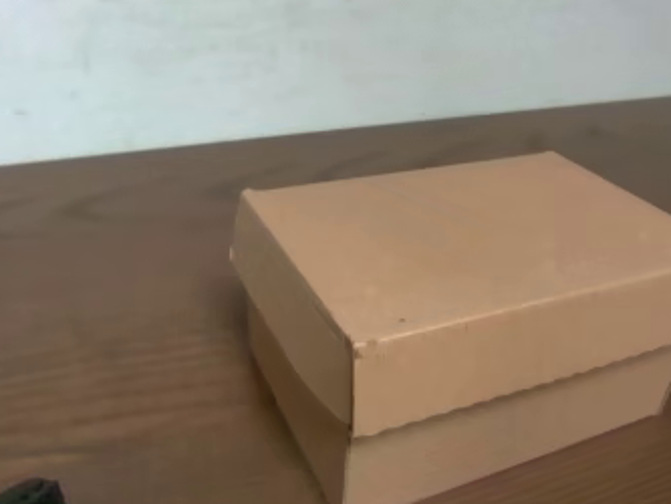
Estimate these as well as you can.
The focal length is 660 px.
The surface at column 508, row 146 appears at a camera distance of 66.8 cm.
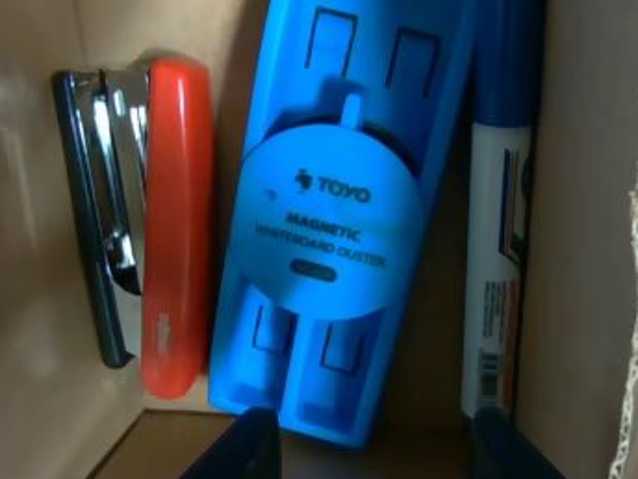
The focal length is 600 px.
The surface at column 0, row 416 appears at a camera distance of 16.1 cm.
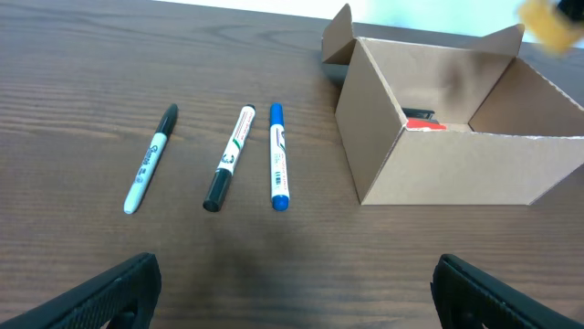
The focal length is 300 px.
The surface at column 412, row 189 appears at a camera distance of 26.3 cm.
